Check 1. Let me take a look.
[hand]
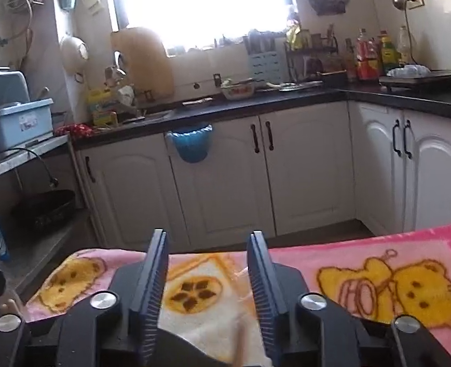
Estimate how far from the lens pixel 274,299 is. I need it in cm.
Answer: 8.3 cm.
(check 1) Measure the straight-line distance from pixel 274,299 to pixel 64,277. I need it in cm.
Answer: 57.8 cm.
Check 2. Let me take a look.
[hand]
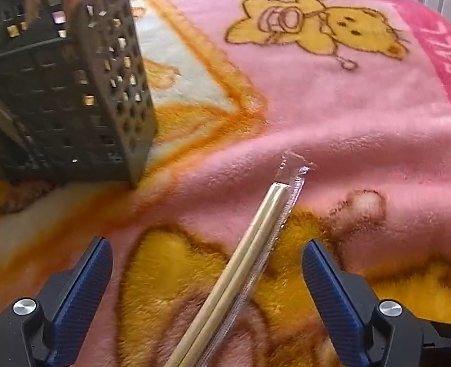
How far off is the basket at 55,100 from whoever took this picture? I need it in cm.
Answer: 14.7 cm.
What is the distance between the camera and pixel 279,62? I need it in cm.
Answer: 27.8 cm.
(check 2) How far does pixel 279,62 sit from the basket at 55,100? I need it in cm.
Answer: 20.4 cm.
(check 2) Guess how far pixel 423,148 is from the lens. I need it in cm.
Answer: 19.0 cm.
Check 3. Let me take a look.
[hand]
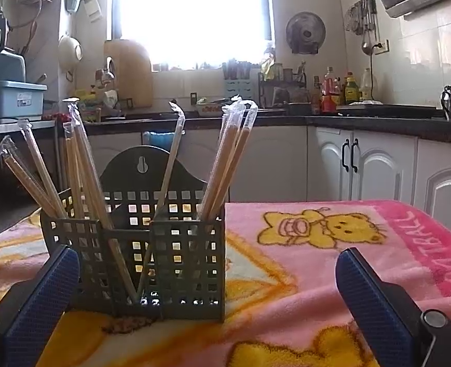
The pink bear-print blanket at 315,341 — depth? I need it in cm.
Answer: 24.5 cm.
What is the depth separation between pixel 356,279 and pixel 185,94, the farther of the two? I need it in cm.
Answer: 189.9 cm.
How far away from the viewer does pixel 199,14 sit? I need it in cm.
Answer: 198.7 cm.
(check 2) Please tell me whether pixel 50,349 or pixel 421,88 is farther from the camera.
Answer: Pixel 421,88.
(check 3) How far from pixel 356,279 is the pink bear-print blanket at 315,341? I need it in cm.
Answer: 18.3 cm.
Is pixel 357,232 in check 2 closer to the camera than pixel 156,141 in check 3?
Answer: Yes.
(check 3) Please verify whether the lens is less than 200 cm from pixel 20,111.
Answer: Yes.
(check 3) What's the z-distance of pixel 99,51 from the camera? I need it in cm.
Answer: 183.6 cm.
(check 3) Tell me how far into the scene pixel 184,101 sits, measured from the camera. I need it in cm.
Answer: 200.2 cm.
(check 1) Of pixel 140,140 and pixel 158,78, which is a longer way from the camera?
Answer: Pixel 158,78.
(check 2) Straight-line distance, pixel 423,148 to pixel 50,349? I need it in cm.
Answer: 23.0 cm.
